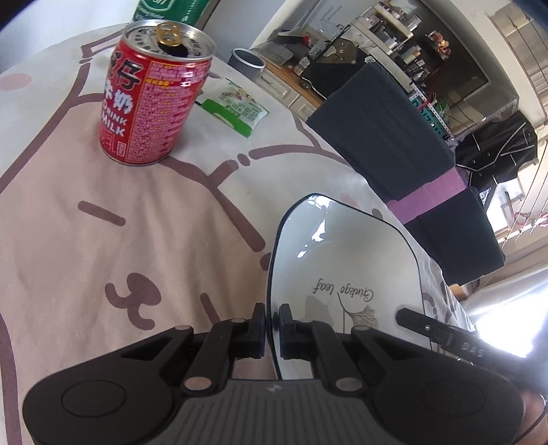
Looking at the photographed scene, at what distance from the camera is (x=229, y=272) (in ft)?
0.548

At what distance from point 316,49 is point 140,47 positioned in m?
1.930

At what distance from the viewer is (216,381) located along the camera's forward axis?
0.205 ft

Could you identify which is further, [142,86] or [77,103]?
[77,103]

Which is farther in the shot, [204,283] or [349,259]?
[349,259]

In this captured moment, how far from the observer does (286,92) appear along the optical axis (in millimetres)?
1509

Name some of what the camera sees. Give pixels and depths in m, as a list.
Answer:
- green snack packet (236,106): 0.235 m
- red milk-drink can (151,99): 0.109 m
- white squarish plate (346,260): 0.203 m

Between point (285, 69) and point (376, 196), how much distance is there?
1691mm

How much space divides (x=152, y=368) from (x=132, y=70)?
0.439 feet

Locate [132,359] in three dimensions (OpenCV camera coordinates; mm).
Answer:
(-44, 35, 67)

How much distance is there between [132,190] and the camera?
149 mm

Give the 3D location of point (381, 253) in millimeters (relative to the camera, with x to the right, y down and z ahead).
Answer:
(94, 3, 210)

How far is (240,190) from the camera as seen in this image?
7.84 inches

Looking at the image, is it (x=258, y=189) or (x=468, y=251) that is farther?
(x=468, y=251)

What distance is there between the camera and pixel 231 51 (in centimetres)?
141.6

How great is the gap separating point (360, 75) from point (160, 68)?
588mm

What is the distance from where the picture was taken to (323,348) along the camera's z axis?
0.082 metres

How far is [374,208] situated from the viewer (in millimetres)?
315
